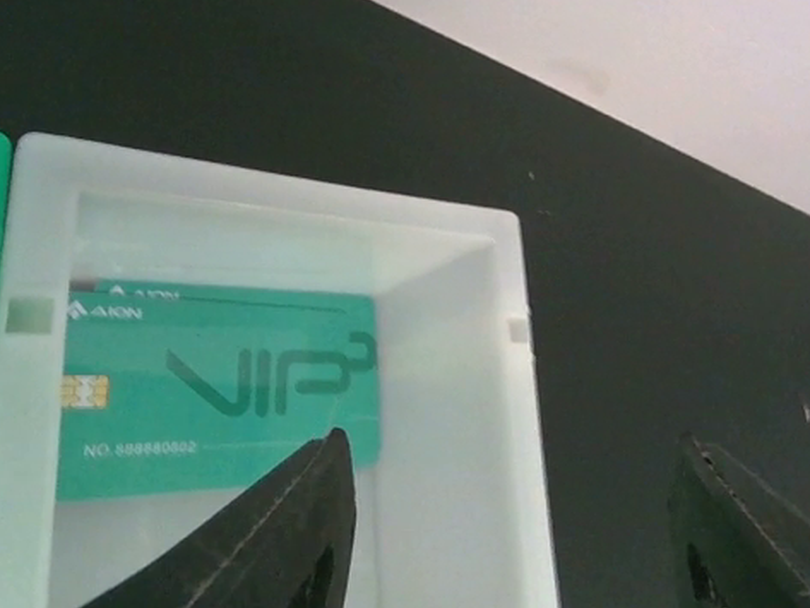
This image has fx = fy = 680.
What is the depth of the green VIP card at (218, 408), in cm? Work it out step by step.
Real size: about 5.8 cm
Opposite edges: (218, 288), (218, 487)
Size in pixels = 487 - 288 = 199 px
Distance = focal length * real size / size in pixels = 680 * 5.8 / 199 = 19.8 cm
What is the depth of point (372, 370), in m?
0.23
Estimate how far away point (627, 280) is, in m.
0.34
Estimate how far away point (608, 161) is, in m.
0.35
